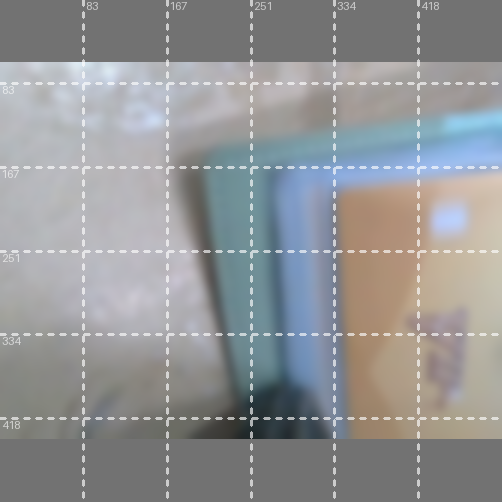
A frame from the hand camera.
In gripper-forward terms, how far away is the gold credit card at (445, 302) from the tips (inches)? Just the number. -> 0.6
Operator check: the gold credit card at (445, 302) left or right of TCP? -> right
